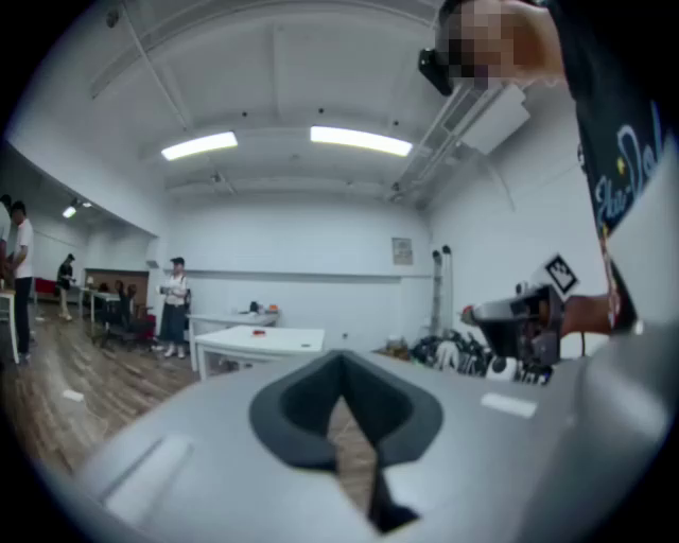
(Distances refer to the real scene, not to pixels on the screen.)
> What's the straight distance from the spot at pixel (249, 278) over to the spot at pixel (337, 174)?
Approximately 2.49 m
> Estimate the camera's range to the spot at pixel (249, 278).
Approximately 2.75 m
> What's the straight distance from the spot at pixel (360, 345) over to the spot at pixel (197, 279)?
Approximately 3.46 m
> Any idea how far the spot at pixel (323, 239) is from the spot at pixel (227, 198)?
Approximately 2.30 m
> Estimate how far from the lens the spot at pixel (197, 279) is.
Approximately 2.62 m
> What's the z-distance of the spot at pixel (337, 174) from the camera?
Approximately 2.60 m
> Tell me how far into the scene the spot at pixel (205, 317) sits, measured from the camera.
Approximately 1.68 m
